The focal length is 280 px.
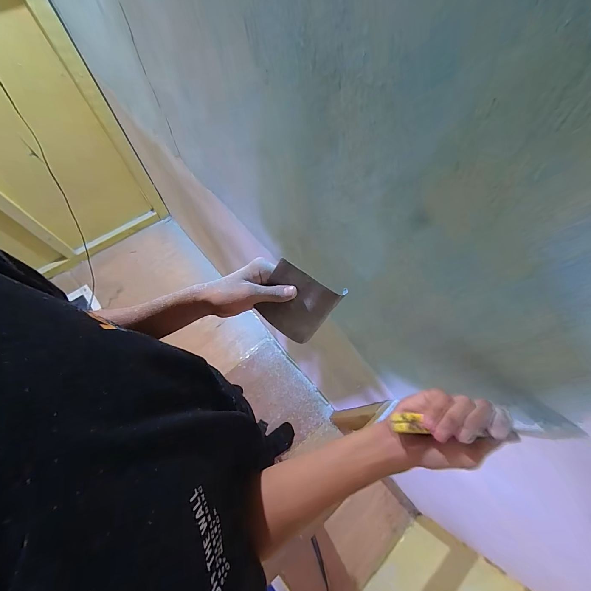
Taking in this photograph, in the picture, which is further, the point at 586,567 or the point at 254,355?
the point at 254,355

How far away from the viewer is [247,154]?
1.839 ft

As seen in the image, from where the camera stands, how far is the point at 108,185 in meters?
1.628

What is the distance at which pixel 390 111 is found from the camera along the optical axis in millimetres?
248

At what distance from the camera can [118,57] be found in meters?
0.896

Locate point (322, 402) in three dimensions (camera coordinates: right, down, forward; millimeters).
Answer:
(139, 558, 1463)

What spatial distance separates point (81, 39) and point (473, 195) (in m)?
1.454

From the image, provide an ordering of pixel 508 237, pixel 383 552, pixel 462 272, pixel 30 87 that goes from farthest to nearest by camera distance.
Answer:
1. pixel 383 552
2. pixel 30 87
3. pixel 462 272
4. pixel 508 237

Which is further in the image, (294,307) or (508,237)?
(294,307)

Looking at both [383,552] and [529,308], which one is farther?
[383,552]

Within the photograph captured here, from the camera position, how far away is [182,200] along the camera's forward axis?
5.791 ft

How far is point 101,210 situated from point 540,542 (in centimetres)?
239.6

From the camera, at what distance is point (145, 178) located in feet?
5.380

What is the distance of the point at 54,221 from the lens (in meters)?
1.639

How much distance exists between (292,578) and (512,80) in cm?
164.1

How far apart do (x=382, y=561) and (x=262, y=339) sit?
114.6cm

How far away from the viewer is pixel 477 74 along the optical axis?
18.3 cm

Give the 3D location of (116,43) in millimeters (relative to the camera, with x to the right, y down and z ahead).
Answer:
(-523, -733, 842)

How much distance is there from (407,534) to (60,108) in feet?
7.726

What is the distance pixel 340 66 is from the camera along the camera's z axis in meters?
0.252

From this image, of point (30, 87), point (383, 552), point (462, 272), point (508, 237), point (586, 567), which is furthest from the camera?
point (383, 552)

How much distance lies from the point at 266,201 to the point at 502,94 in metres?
0.460

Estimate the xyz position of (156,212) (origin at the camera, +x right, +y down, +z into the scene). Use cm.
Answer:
(-89.4, -52.9, 182.8)
